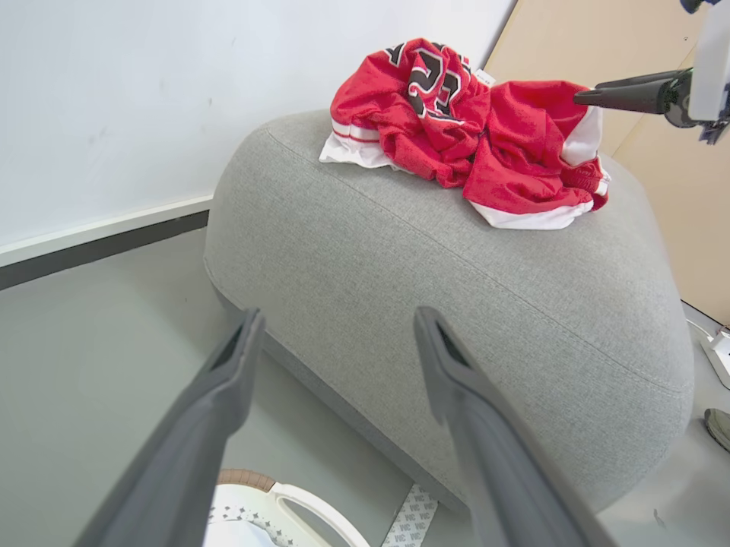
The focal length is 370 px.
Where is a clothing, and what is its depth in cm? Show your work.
Position in the image: (496, 139)
Opposite edges: (336, 95), (608, 177)
Size in the image = √((608 − 336)² + (177 − 95)²) = 284 px
Real size ≈ 30.2 cm
Distance = focal length × real size / size in the image = 370 × 30.2 / 284 = 39.3 cm
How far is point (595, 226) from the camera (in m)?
0.418
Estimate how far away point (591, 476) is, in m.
0.320
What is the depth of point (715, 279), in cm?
126.7
